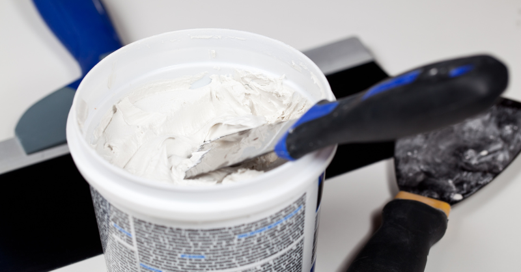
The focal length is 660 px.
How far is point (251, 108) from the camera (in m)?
0.395
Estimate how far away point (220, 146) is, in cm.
36.4
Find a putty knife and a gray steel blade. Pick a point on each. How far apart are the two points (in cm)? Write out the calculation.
Putty knife: pixel (370, 112), depth ~ 26.5 cm
Gray steel blade: pixel (238, 148), depth ~ 35.0 cm
Difference across the image ~ 5.8 cm
Depth difference = 35.0 - 26.5 = 8.5 cm
Total distance = sqrt(difference across the image**2 + depth difference**2) = sqrt(5.8**2 + 8.5**2) = 10.3 cm
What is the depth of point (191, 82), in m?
0.394
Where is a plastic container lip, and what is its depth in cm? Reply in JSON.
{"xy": [213, 188], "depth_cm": 28.5}
